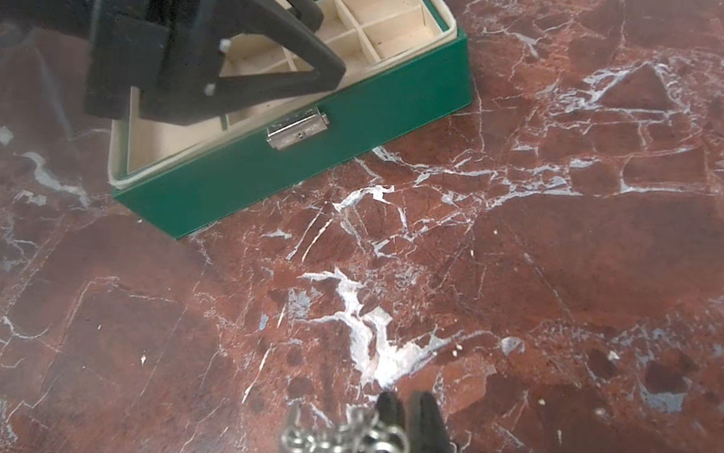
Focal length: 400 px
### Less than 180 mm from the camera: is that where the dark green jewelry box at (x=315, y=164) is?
no

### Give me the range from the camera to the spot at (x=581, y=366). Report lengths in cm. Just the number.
19.7

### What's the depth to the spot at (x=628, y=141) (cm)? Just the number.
23.2

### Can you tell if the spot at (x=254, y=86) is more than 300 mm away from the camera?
no

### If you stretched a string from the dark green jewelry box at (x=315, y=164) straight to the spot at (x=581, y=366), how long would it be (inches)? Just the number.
7.7

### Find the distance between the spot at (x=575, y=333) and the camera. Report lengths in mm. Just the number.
203

